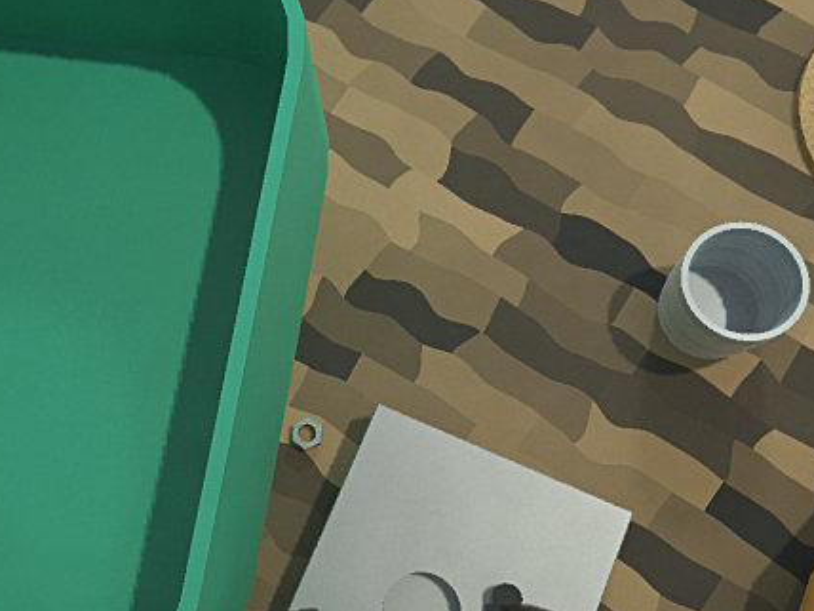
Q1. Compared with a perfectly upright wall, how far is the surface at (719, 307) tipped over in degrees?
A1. 90

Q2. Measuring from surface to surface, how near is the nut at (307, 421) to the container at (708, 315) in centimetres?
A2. 12.3

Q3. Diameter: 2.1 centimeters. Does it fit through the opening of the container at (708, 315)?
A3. yes

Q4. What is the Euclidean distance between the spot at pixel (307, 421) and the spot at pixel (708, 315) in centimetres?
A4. 14.3

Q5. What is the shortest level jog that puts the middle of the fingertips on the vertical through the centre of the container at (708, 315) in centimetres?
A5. 14.0

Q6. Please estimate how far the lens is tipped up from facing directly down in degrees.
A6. 15

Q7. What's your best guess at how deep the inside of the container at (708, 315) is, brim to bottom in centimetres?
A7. 3.3

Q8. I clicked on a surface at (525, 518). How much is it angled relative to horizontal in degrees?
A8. 0

